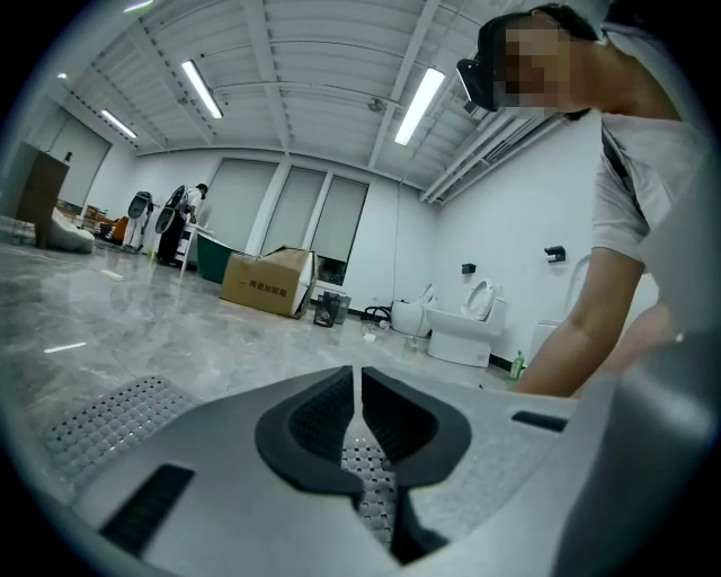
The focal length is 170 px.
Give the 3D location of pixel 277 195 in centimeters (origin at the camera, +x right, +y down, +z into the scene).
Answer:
(-161.4, -176.7, 289.6)

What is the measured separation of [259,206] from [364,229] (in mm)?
2101

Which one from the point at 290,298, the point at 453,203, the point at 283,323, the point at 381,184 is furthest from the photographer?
the point at 381,184

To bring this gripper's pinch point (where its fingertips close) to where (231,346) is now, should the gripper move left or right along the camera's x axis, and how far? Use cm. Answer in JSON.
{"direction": "left", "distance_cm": 56.9}

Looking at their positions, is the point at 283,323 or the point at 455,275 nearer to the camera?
the point at 283,323

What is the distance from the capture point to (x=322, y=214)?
308.0 cm

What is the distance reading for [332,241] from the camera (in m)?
3.10

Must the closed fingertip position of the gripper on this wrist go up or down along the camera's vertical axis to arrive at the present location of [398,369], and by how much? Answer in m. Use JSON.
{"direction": "down", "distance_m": 0.422}

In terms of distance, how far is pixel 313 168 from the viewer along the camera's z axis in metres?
2.96

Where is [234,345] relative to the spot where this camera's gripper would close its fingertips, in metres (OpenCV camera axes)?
(-0.568, 0.212, 0.525)

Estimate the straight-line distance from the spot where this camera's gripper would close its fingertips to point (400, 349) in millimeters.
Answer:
1360

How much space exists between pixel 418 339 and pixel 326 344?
4.632 feet

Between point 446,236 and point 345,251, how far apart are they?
189.6 centimetres

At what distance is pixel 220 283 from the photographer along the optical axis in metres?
2.06

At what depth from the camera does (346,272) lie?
297.9cm

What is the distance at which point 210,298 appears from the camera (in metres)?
1.22

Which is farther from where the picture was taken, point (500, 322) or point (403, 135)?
point (403, 135)

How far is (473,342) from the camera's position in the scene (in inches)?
49.81

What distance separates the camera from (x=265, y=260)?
4.644 feet

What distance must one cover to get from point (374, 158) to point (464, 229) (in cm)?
194.7

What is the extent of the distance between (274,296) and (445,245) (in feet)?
9.20

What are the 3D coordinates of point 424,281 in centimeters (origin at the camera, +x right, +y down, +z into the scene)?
(122.2, -9.2, 314.5)

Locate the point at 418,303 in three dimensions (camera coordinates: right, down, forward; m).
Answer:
(0.861, 0.264, 2.440)

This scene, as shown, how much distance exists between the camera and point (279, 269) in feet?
4.67

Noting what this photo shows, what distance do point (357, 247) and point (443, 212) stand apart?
189.6 cm

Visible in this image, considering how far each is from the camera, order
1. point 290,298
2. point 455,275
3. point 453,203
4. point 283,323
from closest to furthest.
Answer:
point 283,323
point 290,298
point 455,275
point 453,203

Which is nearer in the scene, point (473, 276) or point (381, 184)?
point (473, 276)
